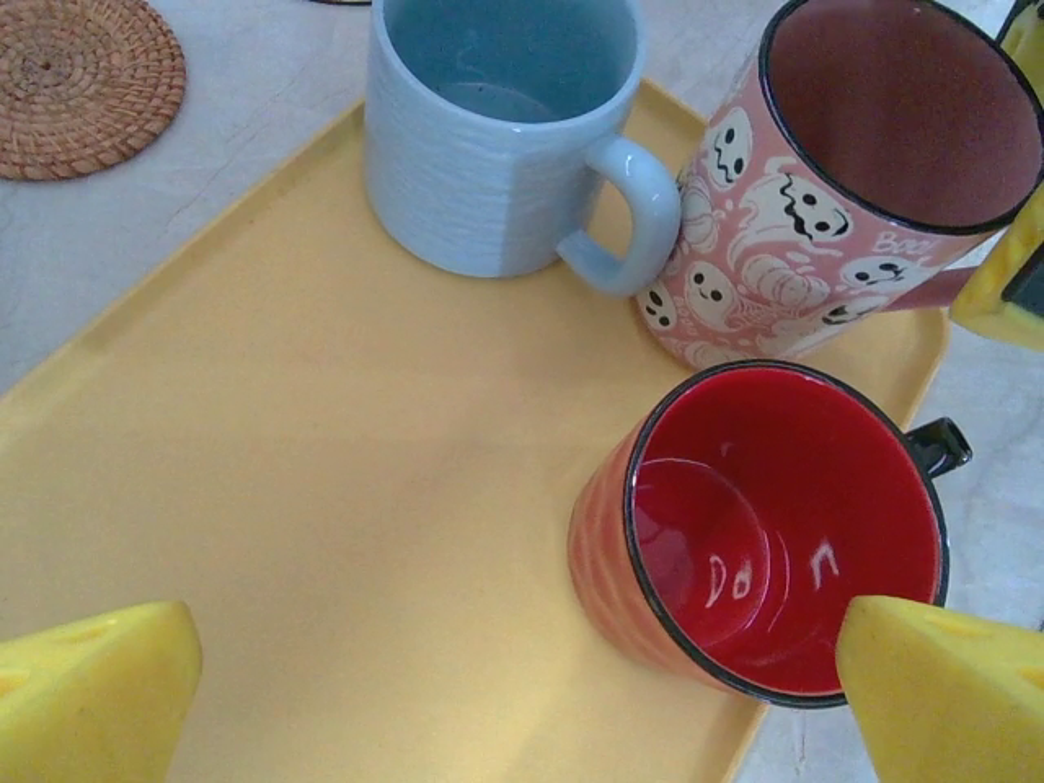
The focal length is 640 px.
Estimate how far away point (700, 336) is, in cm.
24.2
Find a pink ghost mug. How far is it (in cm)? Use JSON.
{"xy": [767, 245], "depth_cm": 18.9}
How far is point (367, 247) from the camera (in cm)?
26.4
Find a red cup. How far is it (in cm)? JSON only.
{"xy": [767, 537], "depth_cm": 23.6}
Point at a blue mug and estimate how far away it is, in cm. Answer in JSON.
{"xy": [490, 145], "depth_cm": 19.6}
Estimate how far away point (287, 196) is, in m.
0.266
